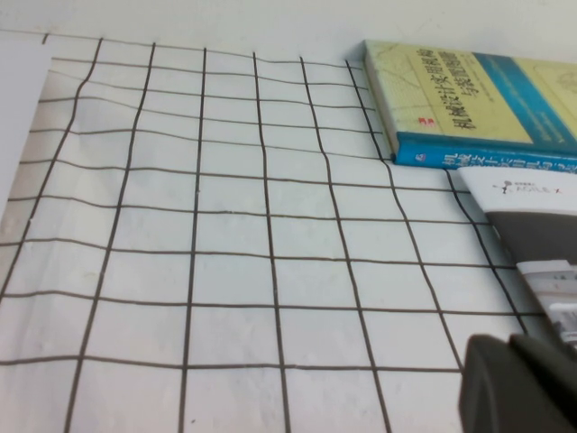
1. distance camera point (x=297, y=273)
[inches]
Approx. 12.8 inches
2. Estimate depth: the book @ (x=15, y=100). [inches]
Approx. 15.4 inches
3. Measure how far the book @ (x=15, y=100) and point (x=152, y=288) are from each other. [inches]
Approx. 7.6 inches
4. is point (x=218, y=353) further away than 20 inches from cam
No
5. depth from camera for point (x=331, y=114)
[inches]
Approx. 18.6 inches
